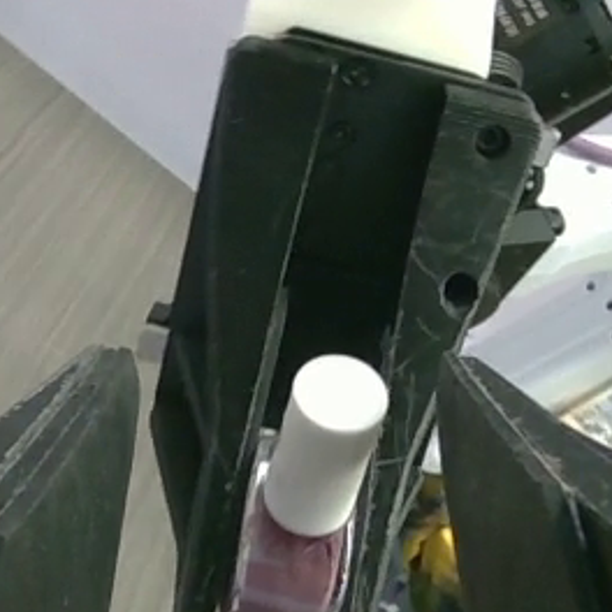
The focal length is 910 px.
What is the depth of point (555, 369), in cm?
56.0
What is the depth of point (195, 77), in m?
0.838
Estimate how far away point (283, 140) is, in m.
0.194
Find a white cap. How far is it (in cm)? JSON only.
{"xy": [339, 395], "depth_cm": 14.4}
